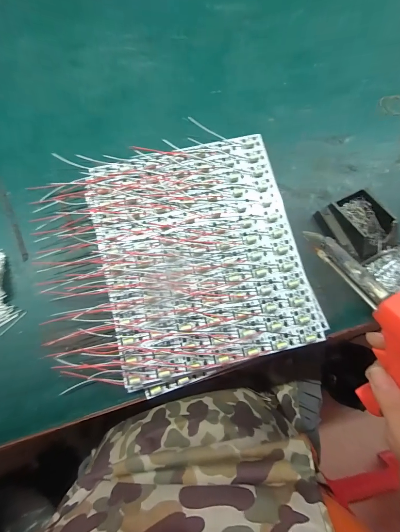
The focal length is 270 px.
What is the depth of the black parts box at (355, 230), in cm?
35.2
